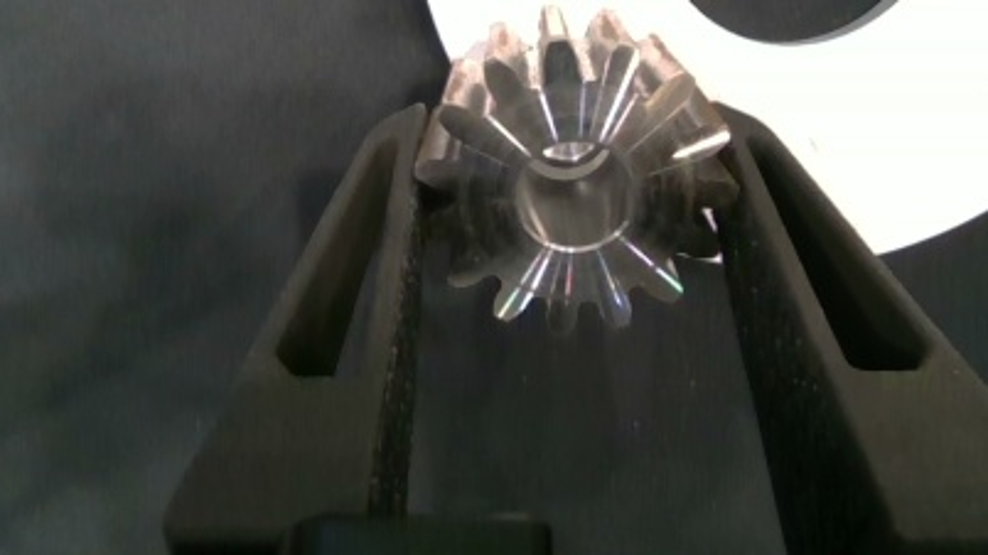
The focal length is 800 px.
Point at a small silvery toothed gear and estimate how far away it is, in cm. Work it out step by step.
Position in the image: (573, 138)
Endpoints: (499, 317), (634, 41)
Size in pixels = √((634 − 499)² + (317 − 41)²) = 307 px
Physical size ≈ 4.1 cm
Distance = focal length × physical size ÷ size in pixels = 800 × 4.1 ÷ 307 = 10.7 cm
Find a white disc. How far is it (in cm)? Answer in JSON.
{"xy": [925, 106], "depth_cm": 14.6}
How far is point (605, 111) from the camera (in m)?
0.10
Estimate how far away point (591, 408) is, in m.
0.18
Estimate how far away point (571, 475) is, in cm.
18.2
